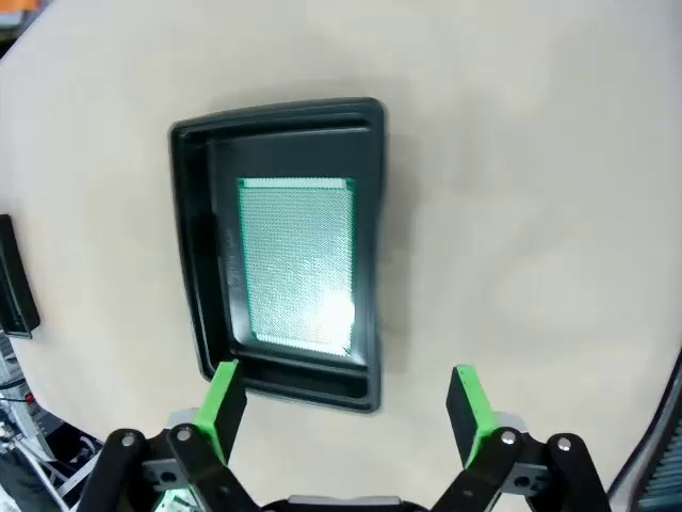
The distance from the camera to the point at (552,378) comes out to 21.9cm.
Looking through the camera, the point at (649,168) is about 16.0cm away.
Of the pair the point at (39,187) and the point at (404,155), the one farther out is the point at (39,187).
Looking through the camera, the point at (577,95) is about 16.4cm away.
Given the point at (539,31) and the point at (150,18), the farther one from the lens is the point at (150,18).
The distance from the point at (39,187) to the point at (404,155) is 41.0cm.
